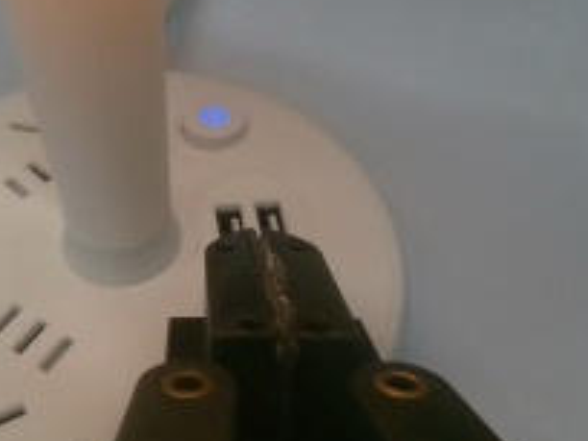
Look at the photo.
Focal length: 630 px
Is the small button @ <214, 125> less than 0.36m from the camera? (Y/N)
=> Y
Please compare point <468, 214> and the white stem @ <82, 67> and say which is nearer to the camera.
=> The white stem @ <82, 67>
Point <514, 24> is it farther from camera than point <269, 358>? (Y/N)
=> Y
Given point <502, 171> and point <500, 295>, return the one closer to the camera.
=> Point <500, 295>
Looking at this photo, what's the depth of point <497, 211>?
=> 0.188m
Measure the white stem @ <82, 67> to the small button @ <214, 125>, straight line.
=> 0.066m
depth of point <315, 393>
=> 0.078m
